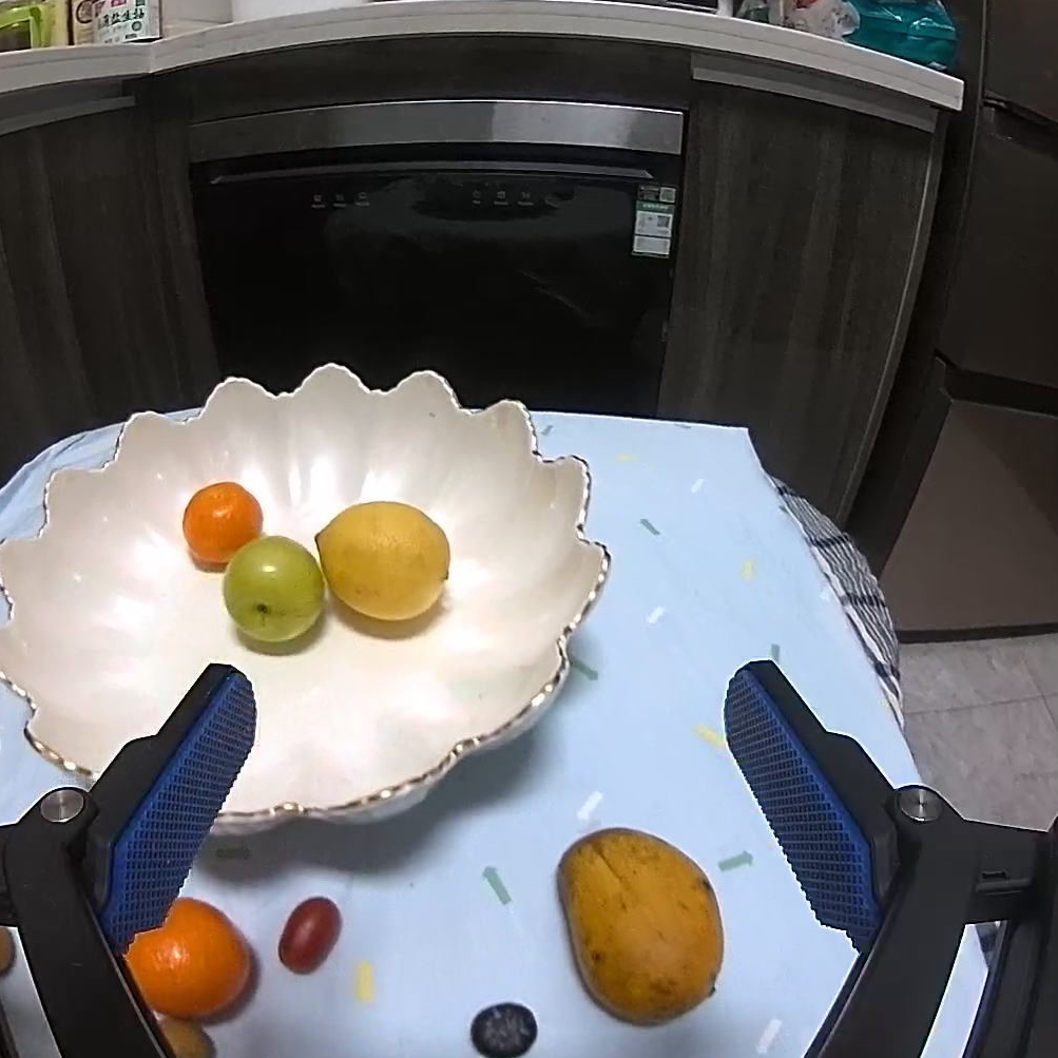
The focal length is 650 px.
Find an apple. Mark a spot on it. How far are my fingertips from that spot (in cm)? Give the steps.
Where the fingertips would meet: pixel (495, 666), depth ≈ 12.9 cm
Apple: pixel (271, 582), depth ≈ 27.2 cm
Forward = object depth - fingertip depth = 27.2 - 12.9 = 14.3 cm
Right of the fingertips ≈ -9.7 cm
Down from the fingertips ≈ 0.5 cm
Distance = sqrt(forward^2 + right^2 + down^2) = sqrt(14.3^2 + (-9.7)^2 + 0.5^2) = 17.3 cm
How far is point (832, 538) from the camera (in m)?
0.36
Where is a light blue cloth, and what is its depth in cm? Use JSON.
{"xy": [447, 892], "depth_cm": 20.3}
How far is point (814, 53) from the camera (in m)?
0.52
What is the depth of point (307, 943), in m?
0.17
